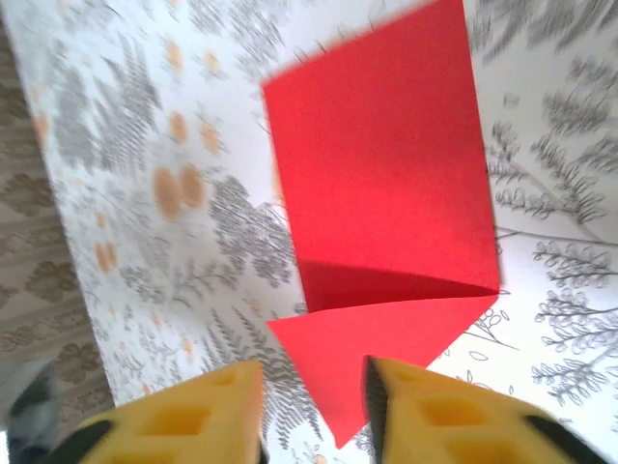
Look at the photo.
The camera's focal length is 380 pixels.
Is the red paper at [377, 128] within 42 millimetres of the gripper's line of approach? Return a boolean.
false

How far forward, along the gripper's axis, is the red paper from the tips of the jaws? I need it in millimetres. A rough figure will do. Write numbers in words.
seventy-seven millimetres

